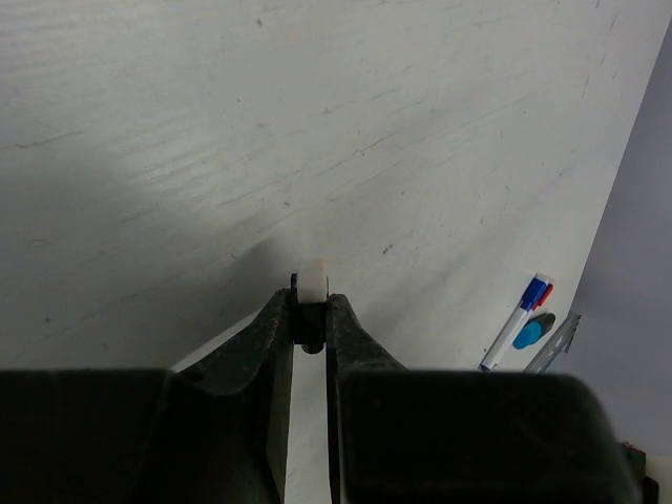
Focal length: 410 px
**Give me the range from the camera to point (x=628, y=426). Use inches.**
27.3

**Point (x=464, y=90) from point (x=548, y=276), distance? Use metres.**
0.316

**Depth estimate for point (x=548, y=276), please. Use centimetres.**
43.8

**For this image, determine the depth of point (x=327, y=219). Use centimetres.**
16.0

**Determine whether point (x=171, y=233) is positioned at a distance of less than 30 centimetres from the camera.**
Yes

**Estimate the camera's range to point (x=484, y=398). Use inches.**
1.3

